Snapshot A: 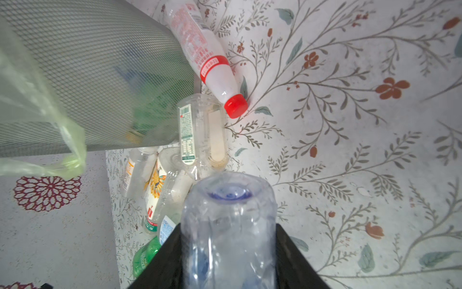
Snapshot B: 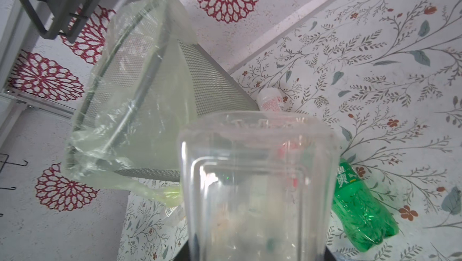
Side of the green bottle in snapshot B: right.
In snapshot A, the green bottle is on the left.
